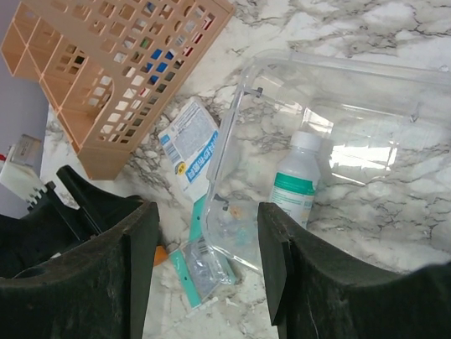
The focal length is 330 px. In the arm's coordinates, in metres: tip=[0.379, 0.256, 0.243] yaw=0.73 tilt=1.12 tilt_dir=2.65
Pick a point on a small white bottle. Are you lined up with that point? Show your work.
Small white bottle: pixel (298, 174)
Where the gripper would land if lowered straight down: (340, 207)
Gap right in the picture ≈ -0.025 m
Gap up in the picture ≈ 0.032 m
Picture right, in the arm's axes = (cos(yaw), sin(yaw)) = (cos(0.73), sin(0.73)) = (0.745, 0.667)
Picture up, in the arm's axes = (-sin(yaw), cos(yaw)) = (-0.667, 0.745)
Move = gap right × picture right + gap up × picture up = -0.025 × (0.745, 0.667) + 0.032 × (-0.667, 0.745) = (-0.040, 0.007) m
New position = tip + move = (0.379, 0.256) + (-0.040, 0.007) = (0.339, 0.263) m
Length of the move = √((-0.040)² + 0.007²) = 0.041 m
Lined up (within 0.02 m)? 0.041 ≥ 0.02, so no
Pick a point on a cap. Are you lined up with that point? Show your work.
Cap: pixel (303, 140)
Where the gripper would land if lowered straight down: (340, 207)
Gap right in the picture ≈ -0.020 m
Gap up in the picture ≈ 0.063 m
Picture right, in the arm's axes = (cos(yaw), sin(yaw)) = (cos(0.73), sin(0.73)) = (0.745, 0.667)
Picture up, in the arm's axes = (-sin(yaw), cos(yaw)) = (-0.667, 0.745)
Move = gap right × picture right + gap up × picture up = -0.020 × (0.745, 0.667) + 0.063 × (-0.667, 0.745) = (-0.057, 0.034) m
New position = tip + move = (0.379, 0.256) + (-0.057, 0.034) = (0.322, 0.290) m
Length of the move = √((-0.057)² + 0.034²) = 0.066 m
Lined up (within 0.02 m)? 0.066 ≥ 0.02, so no
